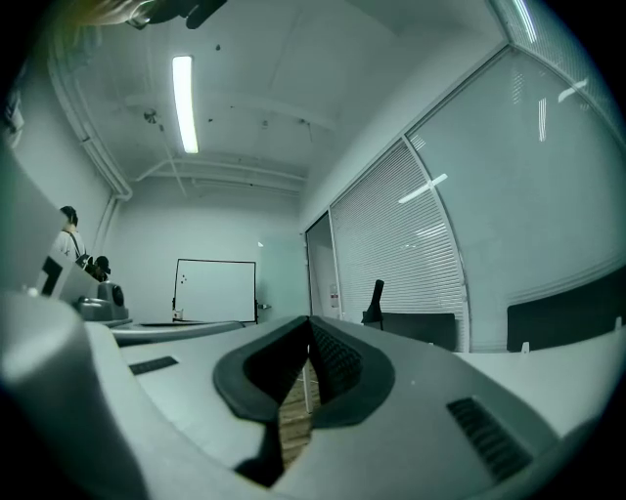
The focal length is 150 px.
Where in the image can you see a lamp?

(374,299)

